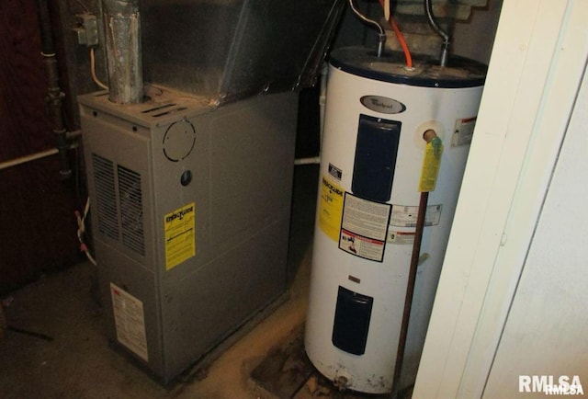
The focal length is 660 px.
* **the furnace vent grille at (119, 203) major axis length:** 0.3 m
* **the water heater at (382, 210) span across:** 0.4 m
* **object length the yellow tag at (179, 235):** 0.2 m
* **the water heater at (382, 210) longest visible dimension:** 1.1 m
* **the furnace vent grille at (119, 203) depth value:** 2.2 m
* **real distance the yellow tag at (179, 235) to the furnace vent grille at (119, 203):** 0.2 m
